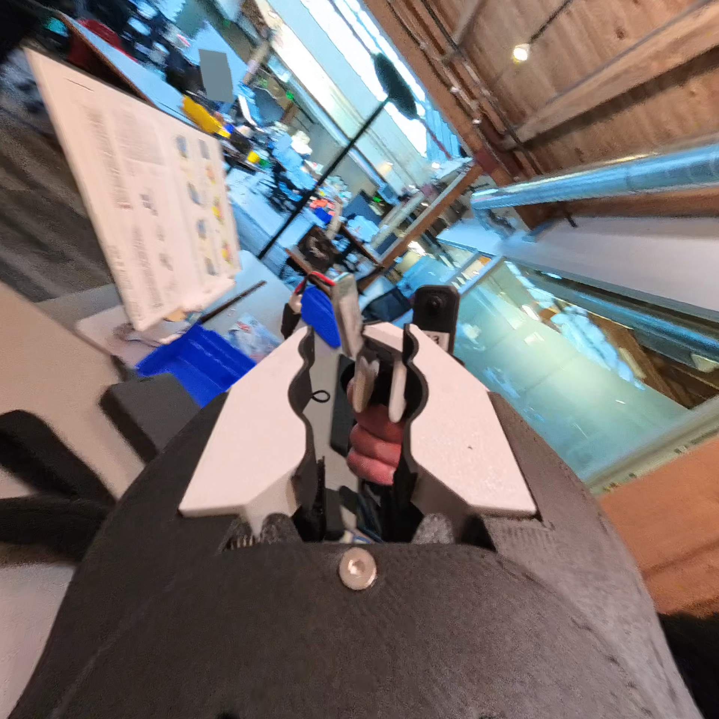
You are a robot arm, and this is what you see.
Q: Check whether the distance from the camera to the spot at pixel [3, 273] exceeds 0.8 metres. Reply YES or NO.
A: YES.
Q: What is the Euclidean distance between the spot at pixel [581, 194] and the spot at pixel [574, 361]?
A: Best guess: 1.39 metres.
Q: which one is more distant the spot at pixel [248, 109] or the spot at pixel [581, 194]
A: I'd go with the spot at pixel [248, 109].
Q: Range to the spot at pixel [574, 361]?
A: I'd estimate 2.50 metres.
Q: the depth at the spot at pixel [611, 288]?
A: Estimated at 2.79 metres.
